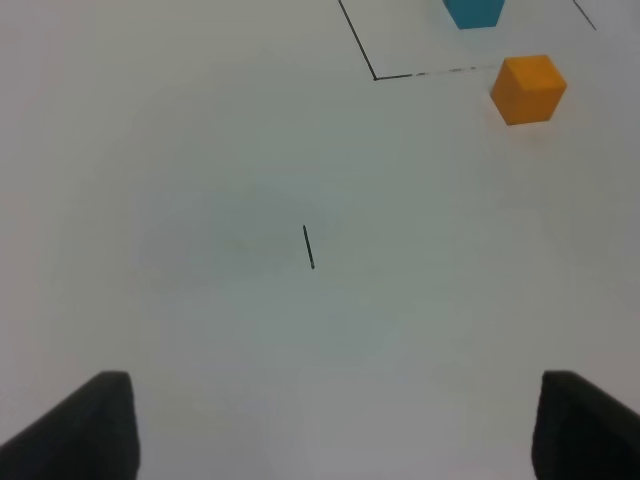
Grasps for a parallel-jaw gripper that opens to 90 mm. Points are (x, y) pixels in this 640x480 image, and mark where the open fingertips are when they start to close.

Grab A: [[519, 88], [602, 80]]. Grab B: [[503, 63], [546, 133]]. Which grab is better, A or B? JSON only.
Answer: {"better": "B", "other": "finger_hits_object"}

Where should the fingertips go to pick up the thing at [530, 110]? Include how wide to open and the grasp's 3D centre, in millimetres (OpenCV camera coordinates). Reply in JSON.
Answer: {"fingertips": [[477, 106], [570, 95]], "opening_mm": 86, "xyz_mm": [176, -117, 525]}

